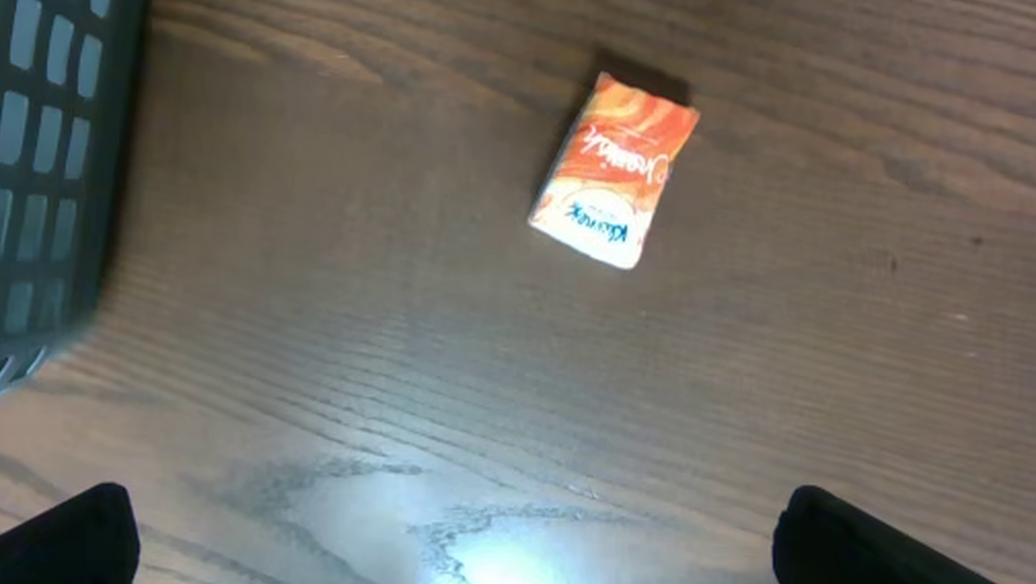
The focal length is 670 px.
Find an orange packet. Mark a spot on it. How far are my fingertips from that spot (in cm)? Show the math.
Where the fingertips would meet: at (446, 523), depth ~ 9.5 cm
Orange packet: at (634, 128), depth ~ 28.4 cm
Forward = object depth - fingertip depth = 28.4 - 9.5 = 18.9 cm
Right of the fingertips ~ 7.8 cm
Down from the fingertips ~ -10.1 cm
Straight-line distance = sqrt(forward**2 + right**2 + down**2) = sqrt(18.9**2 + 7.8**2 + (-10.1)**2) = 22.8 cm
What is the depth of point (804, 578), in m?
0.09
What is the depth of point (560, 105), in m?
0.32
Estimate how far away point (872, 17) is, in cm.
30.6
